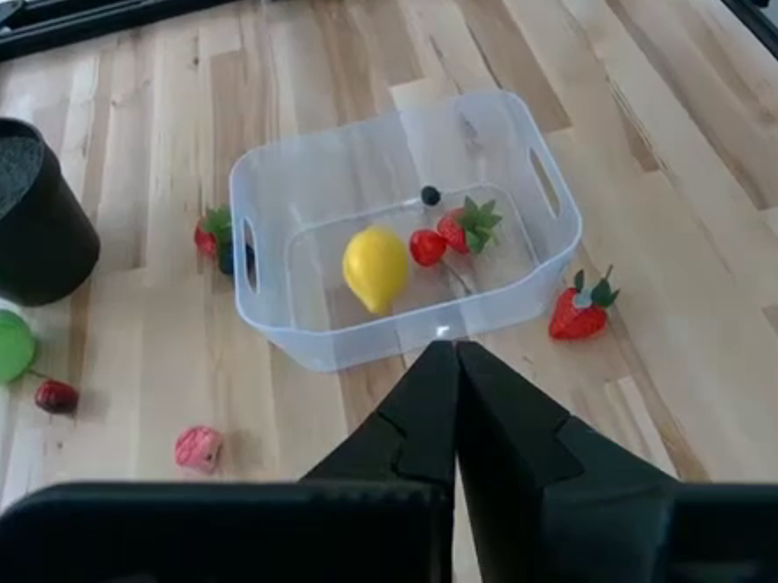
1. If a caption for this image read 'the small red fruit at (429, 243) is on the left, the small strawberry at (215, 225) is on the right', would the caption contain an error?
yes
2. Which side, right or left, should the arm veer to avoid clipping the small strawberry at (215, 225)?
right
